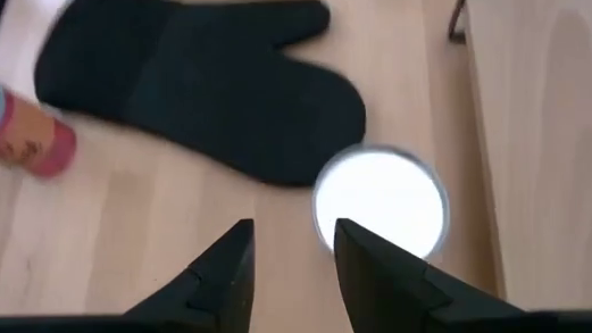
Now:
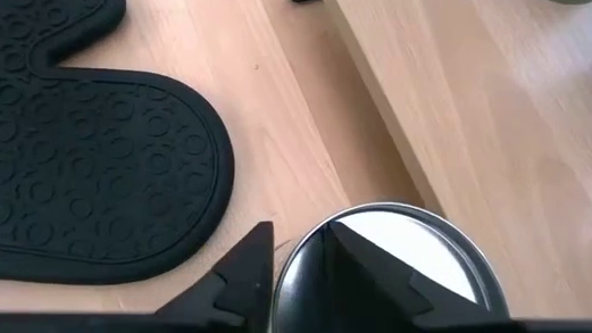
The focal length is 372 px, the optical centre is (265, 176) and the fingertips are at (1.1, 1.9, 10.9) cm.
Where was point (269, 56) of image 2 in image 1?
[416, 75]
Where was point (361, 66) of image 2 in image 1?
[473, 97]
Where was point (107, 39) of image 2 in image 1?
[310, 40]
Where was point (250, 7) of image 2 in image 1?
[415, 38]
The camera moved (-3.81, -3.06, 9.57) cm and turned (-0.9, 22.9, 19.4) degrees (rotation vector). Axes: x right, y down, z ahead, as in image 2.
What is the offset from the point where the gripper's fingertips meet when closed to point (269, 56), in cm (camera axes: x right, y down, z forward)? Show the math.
Same point in image 1: (416, 75)
Lens distortion: small
With the camera's turn undone = (416, 75) rotated by (0.9, -22.9, -19.4) degrees = (223, 57)
Parallax in x = 223 - 269 = -46 px
Pixels from centre = 223 - 265 = -42 px
Depth = (focal length * move right - pixels from centre * move ahead) / parallax = (372 * (-3.81) - (-42) * 9.57) / (-46) = (-1417.32 - (-401.94)) / (-46) = -1015.38 / (-46) = 22.1 cm
Right of the camera = (x - centre x) * depth / focal length = (269 - 265) * 22.1 / 372 = 0.2 cm
Down from the camera = (y - centre y) * depth / focal length = (56 - 176) * 22.1 / 372 = -7.1 cm
From the fingertips = (right, down, depth) - fingertips = (0.2, -7.1, 22.1) - (1.1, 1.9, 10.9) = (-0.9, -9.0, 11.2) cm
Between the fingers? no
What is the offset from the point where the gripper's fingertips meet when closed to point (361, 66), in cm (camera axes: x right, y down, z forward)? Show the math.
Same point in image 1: (473, 97)
Lens distortion: small
With the camera's turn undone = (473, 97) rotated by (0.9, -22.9, -19.4) degrees = (276, 65)
Parallax in x = 276 - 361 = -85 px
Pixels from centre = 276 - 265 = 11 px
Depth = (focal length * move right - pixels from centre * move ahead) / parallax = (372 * (-3.81) - 11 * 9.57) / (-85) = (-1417.32 - 105.27) / (-85) = -1522.59 / (-85) = 17.9 cm
Right of the camera = (x - centre x) * depth / focal length = (361 - 265) * 17.9 / 372 = 4.6 cm
Down from the camera = (y - centre y) * depth / focal length = (66 - 176) * 17.9 / 372 = -5.3 cm
From the fingertips = (right, down, depth) - fingertips = (4.6, -5.3, 17.9) - (1.1, 1.9, 10.9) = (3.5, -7.2, 7.0) cm
Between the fingers? no
